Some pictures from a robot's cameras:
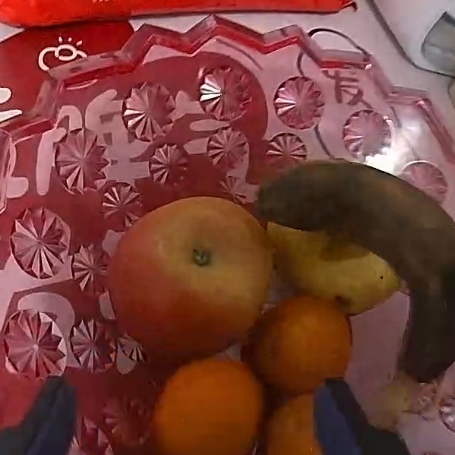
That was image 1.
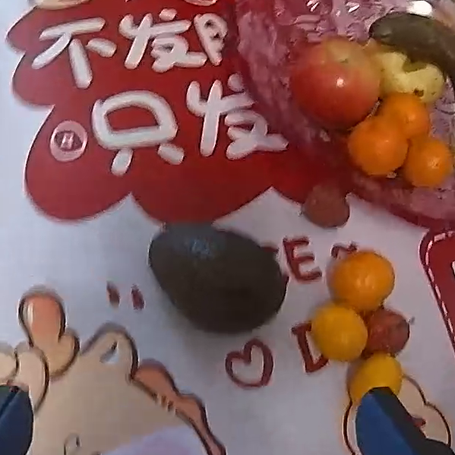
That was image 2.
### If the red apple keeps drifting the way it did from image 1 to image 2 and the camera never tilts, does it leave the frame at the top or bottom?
top

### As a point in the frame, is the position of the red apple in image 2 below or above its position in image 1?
above

